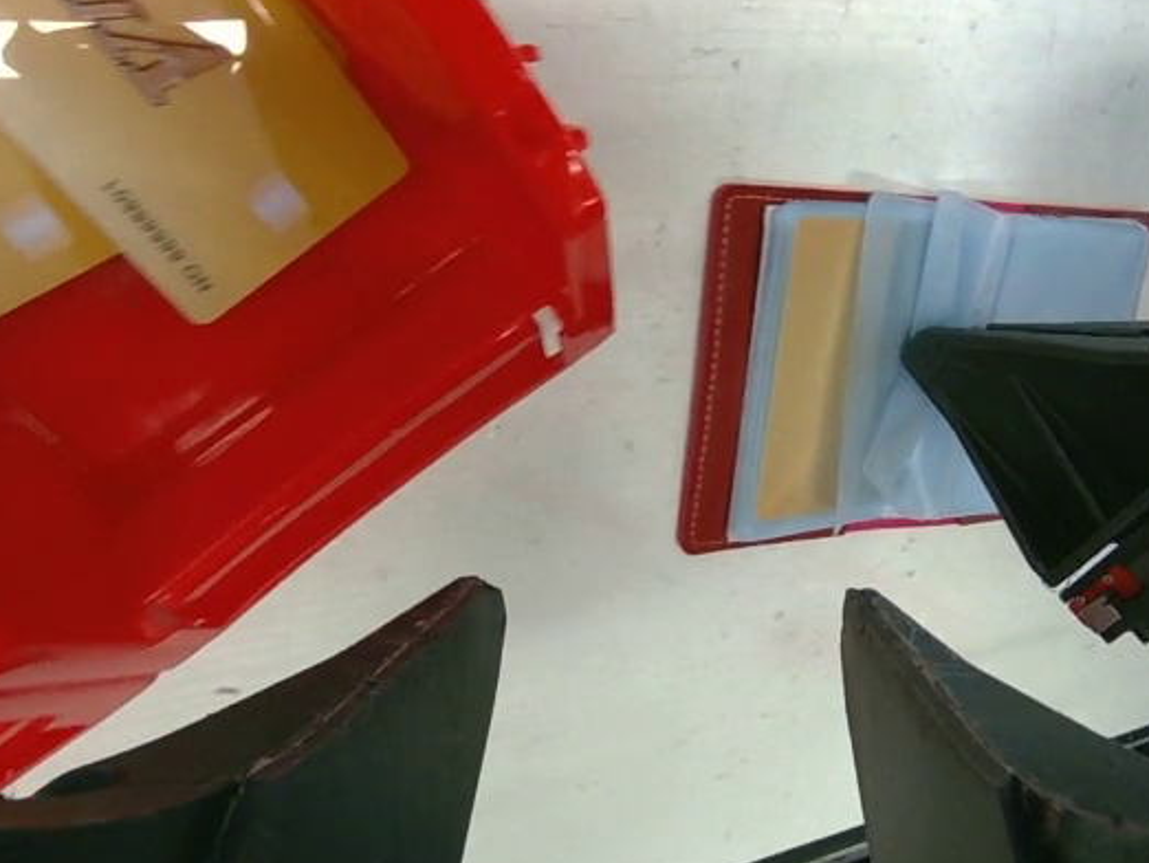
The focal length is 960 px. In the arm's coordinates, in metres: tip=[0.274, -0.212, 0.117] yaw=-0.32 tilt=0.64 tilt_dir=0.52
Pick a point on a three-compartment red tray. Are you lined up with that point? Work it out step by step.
Three-compartment red tray: pixel (64, 478)
Going straight down, the gripper lands at: (490, 403)
Gap right in the image ≈ -0.091 m
Gap up in the image ≈ 0.001 m
Image right, in the arm's axes = (cos(yaw), sin(yaw)) = (cos(-0.32), sin(-0.32)) = (0.949, -0.315)
Image up, in the arm's axes = (-sin(yaw), cos(yaw)) = (0.315, 0.949)
Move = gap right × image right + gap up × image up = -0.091 × (0.949, -0.315) + 0.001 × (0.315, 0.949) = (-0.086, 0.030) m
Goal = tip + move = (0.274, -0.212) + (-0.086, 0.030) = (0.188, -0.182) m
Length of the move = √((-0.086)² + 0.030²) = 0.091 m
Lined up (within 0.02 m)? 0.091 ≥ 0.02, so no
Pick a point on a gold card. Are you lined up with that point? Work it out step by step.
Gold card: pixel (150, 67)
Going straight down, the gripper lands at: (490, 403)
Gap right in the image ≈ -0.060 m
Gap up in the image ≈ 0.077 m
Image right, in the arm's axes = (cos(yaw), sin(yaw)) = (cos(-0.32), sin(-0.32)) = (0.949, -0.315)
Image up, in the arm's axes = (-sin(yaw), cos(yaw)) = (0.315, 0.949)
Move = gap right × image right + gap up × image up = -0.060 × (0.949, -0.315) + 0.077 × (0.315, 0.949) = (-0.033, 0.092) m
Goal = tip + move = (0.274, -0.212) + (-0.033, 0.092) = (0.241, -0.120) m
Length of the move = √((-0.033)² + 0.092²) = 0.098 m
Lined up (within 0.02 m)? 0.098 ≥ 0.02, so no
